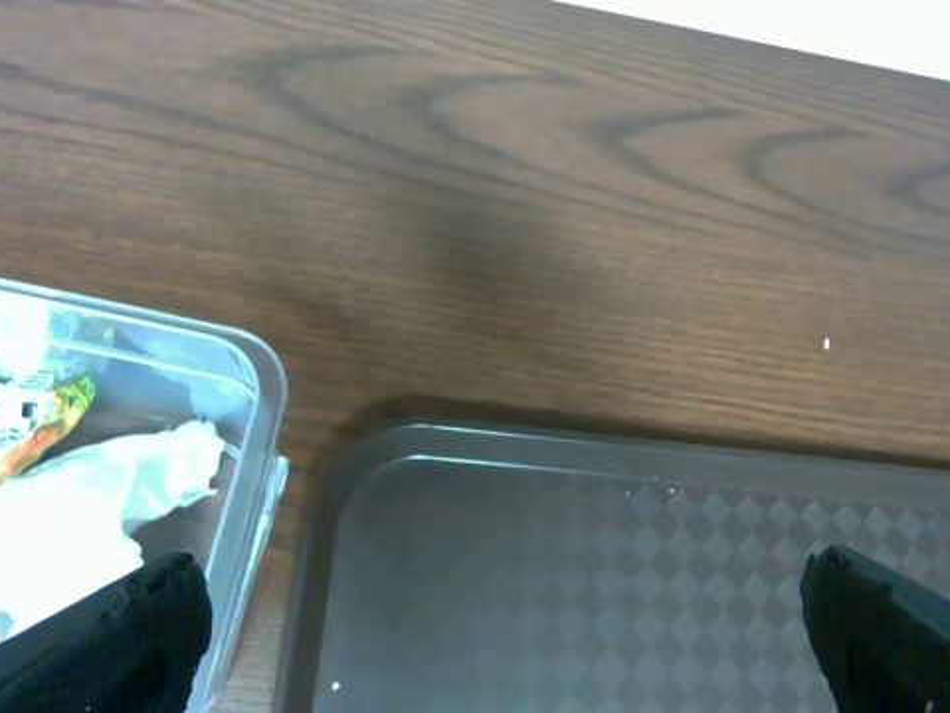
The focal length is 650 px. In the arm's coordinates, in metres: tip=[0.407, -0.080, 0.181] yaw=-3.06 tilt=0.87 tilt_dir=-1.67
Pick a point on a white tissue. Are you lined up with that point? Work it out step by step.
White tissue: at (50, 547)
Going straight down, the gripper lands at: (400, 608)
Error right in the image ≈ -0.127 m
Error up in the image ≈ 0.017 m
Image right, in the arm's axes = (cos(yaw), sin(yaw)) = (cos(-3.06), sin(-3.06)) = (-0.997, -0.082)
Image up, in the arm's axes = (-sin(yaw), cos(yaw)) = (0.082, -0.997)
Move = error right · image right + error up · image up = -0.127 · (-0.997, -0.082) + 0.017 · (0.082, -0.997) = (0.128, -0.007) m
New position = tip + move = (0.407, -0.080) + (0.128, -0.007) = (0.535, -0.087) m
Distance to move = √(0.128² + (-0.007)²) = 0.128 m
Lined up (within 0.02 m)? 0.128 ≥ 0.02, so no
